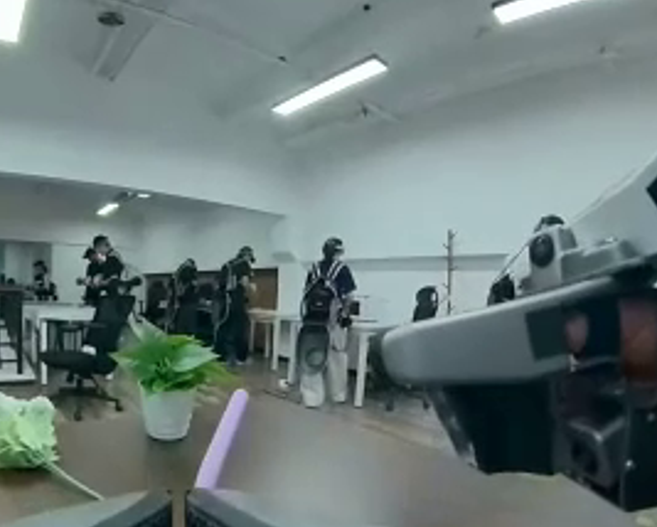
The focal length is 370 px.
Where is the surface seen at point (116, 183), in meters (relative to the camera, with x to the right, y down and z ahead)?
(-2.090, -0.894, 3.375)

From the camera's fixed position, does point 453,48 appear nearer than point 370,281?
Yes

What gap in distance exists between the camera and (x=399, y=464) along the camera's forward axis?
60.5 centimetres

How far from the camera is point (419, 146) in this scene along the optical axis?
14.241 feet

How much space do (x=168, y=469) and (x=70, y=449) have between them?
173mm

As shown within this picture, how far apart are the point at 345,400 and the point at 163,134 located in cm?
343.6

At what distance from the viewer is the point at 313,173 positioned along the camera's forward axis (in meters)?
5.166

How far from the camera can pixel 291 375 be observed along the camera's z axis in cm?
415.8

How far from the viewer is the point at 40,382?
8.363 feet

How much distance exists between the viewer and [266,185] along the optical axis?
494.8cm

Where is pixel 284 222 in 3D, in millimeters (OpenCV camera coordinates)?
(-599, -574, 5313)

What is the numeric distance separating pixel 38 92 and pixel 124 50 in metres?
0.951

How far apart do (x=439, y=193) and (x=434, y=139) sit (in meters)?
0.591

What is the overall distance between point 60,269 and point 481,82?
5194mm

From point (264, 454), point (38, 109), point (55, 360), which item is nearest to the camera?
point (264, 454)

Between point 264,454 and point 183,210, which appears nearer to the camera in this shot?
point 264,454

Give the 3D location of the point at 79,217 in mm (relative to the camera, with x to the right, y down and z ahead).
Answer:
(-3066, -676, 3999)

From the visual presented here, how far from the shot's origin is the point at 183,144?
156.90 inches

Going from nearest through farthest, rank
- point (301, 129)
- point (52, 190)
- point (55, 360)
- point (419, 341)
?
point (419, 341), point (55, 360), point (52, 190), point (301, 129)

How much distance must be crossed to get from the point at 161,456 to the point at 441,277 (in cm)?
393.6

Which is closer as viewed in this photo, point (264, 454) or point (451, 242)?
point (264, 454)

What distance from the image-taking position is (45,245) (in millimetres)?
3740

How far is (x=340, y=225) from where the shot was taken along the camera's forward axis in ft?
16.039
